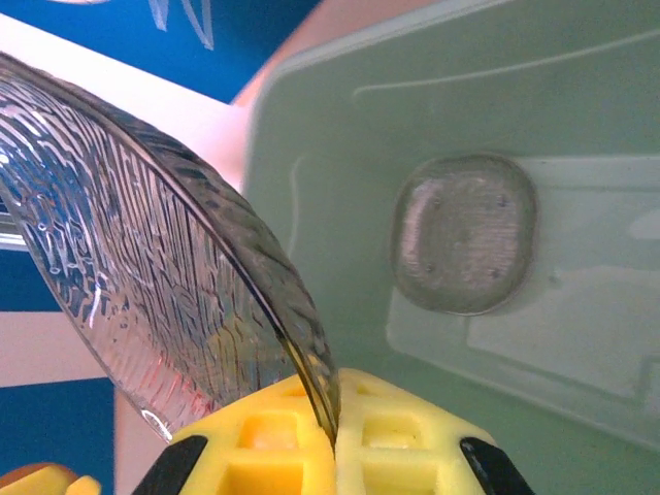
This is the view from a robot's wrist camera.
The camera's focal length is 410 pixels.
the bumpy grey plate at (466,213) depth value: 38 cm.
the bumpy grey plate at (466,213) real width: 13 cm.
